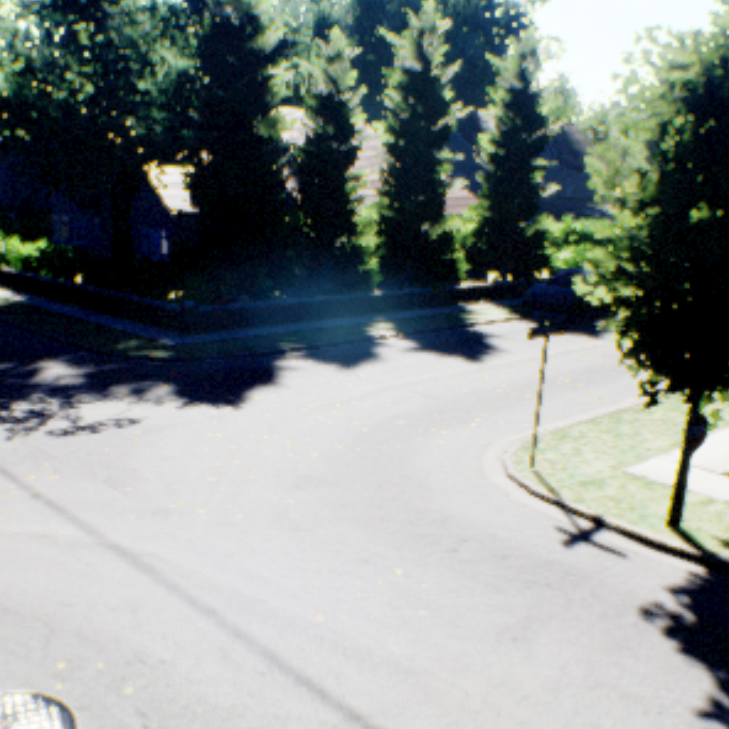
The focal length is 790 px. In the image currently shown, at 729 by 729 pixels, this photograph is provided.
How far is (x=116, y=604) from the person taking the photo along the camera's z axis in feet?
25.8

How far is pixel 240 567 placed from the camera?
29.1 feet

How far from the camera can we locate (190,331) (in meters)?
23.4

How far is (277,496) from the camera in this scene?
11114 mm

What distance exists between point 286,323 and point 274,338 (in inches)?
111

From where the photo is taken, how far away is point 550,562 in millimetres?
9541

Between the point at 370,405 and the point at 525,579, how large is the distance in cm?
778

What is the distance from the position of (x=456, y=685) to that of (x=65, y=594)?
4.19 m

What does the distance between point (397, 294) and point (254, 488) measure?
62.5ft

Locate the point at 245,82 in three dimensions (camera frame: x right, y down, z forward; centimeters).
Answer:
(-384, -870, 2540)

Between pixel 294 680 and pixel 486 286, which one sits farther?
pixel 486 286

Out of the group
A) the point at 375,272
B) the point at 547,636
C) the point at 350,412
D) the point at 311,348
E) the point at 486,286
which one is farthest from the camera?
the point at 486,286

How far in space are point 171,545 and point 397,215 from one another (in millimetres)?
23442

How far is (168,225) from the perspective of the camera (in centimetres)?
3950

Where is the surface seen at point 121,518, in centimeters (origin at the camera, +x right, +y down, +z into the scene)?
(-322, 205, 1005)

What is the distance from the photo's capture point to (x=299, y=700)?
6522 millimetres

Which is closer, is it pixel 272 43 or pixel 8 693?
pixel 8 693

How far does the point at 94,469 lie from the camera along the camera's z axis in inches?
467

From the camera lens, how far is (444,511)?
10.9m

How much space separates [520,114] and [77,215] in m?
26.0

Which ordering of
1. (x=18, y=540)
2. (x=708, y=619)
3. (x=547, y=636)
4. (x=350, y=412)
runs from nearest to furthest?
1. (x=547, y=636)
2. (x=708, y=619)
3. (x=18, y=540)
4. (x=350, y=412)

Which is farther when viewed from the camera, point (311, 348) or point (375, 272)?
point (375, 272)

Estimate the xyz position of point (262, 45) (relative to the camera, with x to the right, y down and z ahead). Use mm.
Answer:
(-3184, -9490, 24615)
